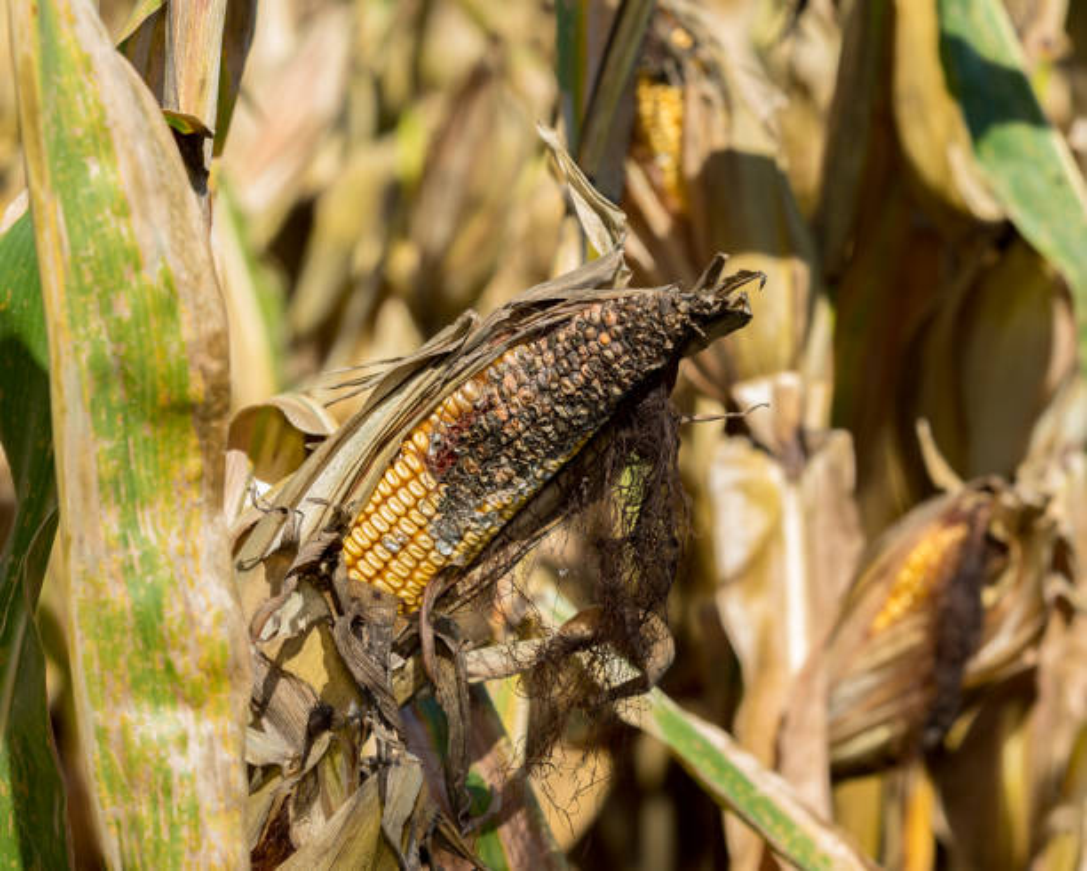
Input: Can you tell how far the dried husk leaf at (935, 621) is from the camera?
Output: Close to 97.5 centimetres.
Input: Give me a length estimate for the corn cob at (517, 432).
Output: close to 15.7 centimetres
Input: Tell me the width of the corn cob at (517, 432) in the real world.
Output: About 3.9 centimetres, judging by the image.
